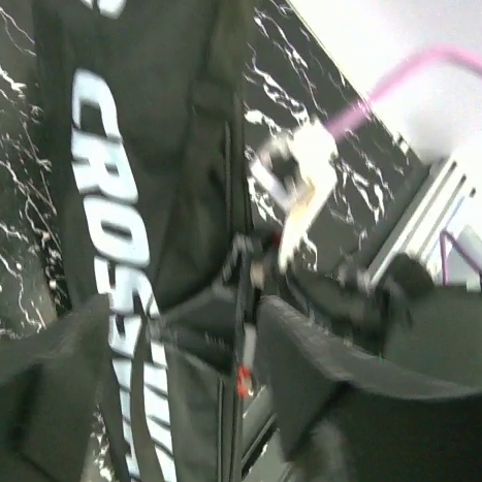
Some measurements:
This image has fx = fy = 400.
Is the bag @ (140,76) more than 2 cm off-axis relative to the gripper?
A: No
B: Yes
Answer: B
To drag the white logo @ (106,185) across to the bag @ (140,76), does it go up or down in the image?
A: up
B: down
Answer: A
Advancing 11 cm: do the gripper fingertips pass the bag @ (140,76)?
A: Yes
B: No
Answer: B
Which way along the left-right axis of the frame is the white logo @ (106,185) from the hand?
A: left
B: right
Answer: A
